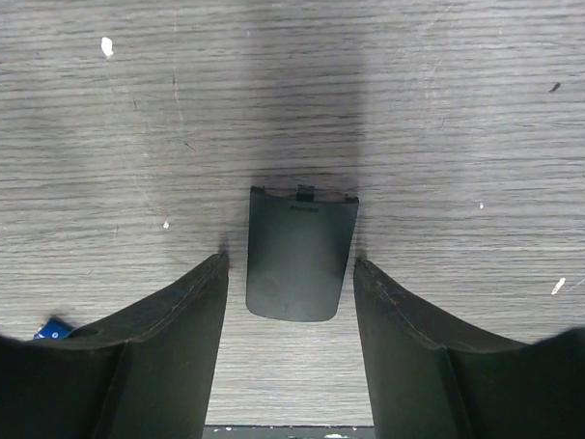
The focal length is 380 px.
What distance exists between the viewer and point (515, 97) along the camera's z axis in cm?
11.6

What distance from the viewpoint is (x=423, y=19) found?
10.7 centimetres

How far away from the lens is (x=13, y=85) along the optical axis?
12.1cm

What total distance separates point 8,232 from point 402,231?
15.3cm

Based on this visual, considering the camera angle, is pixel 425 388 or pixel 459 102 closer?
pixel 425 388

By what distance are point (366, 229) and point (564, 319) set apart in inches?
3.94

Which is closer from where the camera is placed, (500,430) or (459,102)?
(500,430)

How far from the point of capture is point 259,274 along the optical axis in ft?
0.49

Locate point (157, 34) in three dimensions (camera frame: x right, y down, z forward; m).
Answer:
(-0.040, -0.055, 0.112)

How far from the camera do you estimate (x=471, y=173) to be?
129mm

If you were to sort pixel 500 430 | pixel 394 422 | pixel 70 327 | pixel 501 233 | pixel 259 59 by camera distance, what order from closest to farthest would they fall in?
pixel 500 430
pixel 394 422
pixel 259 59
pixel 501 233
pixel 70 327

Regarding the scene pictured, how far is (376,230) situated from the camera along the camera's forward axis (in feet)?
0.47

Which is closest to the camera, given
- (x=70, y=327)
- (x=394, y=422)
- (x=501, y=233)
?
(x=394, y=422)

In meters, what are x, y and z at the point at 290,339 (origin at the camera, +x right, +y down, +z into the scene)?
(-0.001, 0.055, 0.172)

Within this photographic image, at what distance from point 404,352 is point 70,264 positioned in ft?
0.45

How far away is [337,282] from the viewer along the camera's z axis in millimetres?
148

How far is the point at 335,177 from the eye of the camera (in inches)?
5.19

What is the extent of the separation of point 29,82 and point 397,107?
11.7cm

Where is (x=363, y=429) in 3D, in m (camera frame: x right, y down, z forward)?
(0.039, 0.115, 0.203)

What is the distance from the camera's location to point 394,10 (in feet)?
0.35

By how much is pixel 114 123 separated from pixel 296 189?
0.07m

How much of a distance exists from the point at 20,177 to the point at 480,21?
0.525 ft

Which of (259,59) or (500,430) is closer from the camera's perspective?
(500,430)
